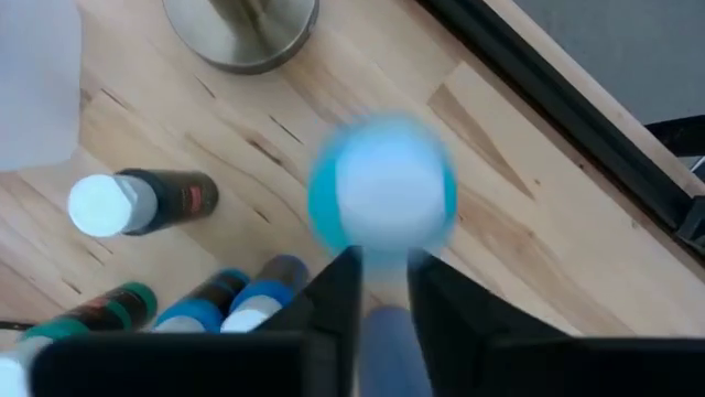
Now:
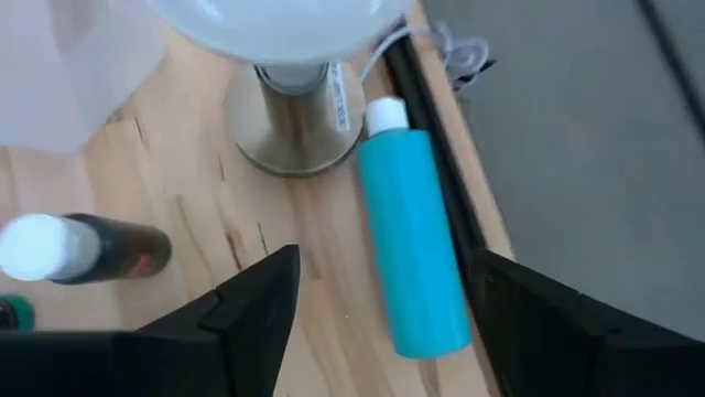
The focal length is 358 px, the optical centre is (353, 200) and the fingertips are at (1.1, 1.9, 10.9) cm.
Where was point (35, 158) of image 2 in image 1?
[45, 172]
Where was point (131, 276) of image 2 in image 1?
[194, 214]
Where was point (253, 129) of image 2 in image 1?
[213, 35]
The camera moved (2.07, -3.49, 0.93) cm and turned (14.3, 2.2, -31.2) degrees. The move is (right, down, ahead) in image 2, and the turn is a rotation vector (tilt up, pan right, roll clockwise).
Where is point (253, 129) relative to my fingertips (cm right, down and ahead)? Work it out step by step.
In image 1: (213, 35)
Lens distortion: small
With the camera's turn undone = (213, 35) rotated by (-14.3, -2.2, 31.2) degrees = (287, 83)
Disparity in y = 83 − 129 = -46 px
Pixels from centre = 83 − 200 = -117 px
Depth = (focal length × move down − pixels from centre × move ahead) / disparity = (358 × (-3.49) − (-117) × 0.93) / (-46) = (-1249.42 − (-108.81)) / (-46) = -1140.61 / (-46) = 24.8 cm
Right of the camera = (x − centre x) × depth / focal length = (253 − 353) × 24.8 / 358 = -6.9 cm
Down from the camera = (y − centre y) × depth / focal length = (129 − 200) × 24.8 / 358 = -4.9 cm
Offset = (right, down, depth) − fingertips = (-6.9, -4.9, 24.8) − (1.1, 1.9, 10.9) = (-8.0, -6.8, 13.9) cm
Between the fingers? no
